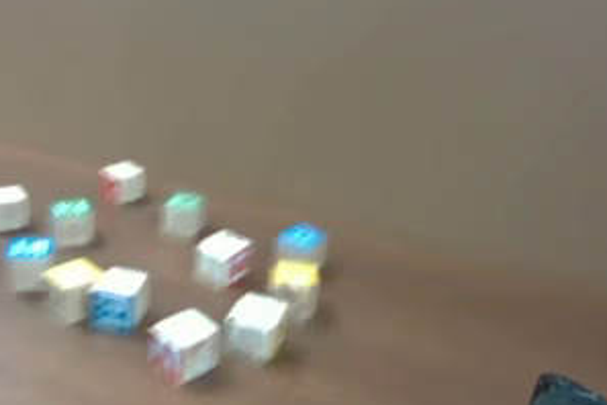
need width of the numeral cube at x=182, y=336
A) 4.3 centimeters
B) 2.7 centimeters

A

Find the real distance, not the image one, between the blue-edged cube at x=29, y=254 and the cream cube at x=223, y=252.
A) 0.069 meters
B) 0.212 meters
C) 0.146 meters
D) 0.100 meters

C

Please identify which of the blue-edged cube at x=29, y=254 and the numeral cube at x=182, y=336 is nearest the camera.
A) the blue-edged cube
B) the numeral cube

B

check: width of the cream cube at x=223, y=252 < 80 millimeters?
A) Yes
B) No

A

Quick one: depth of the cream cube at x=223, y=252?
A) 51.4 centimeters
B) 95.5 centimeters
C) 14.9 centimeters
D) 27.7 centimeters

A

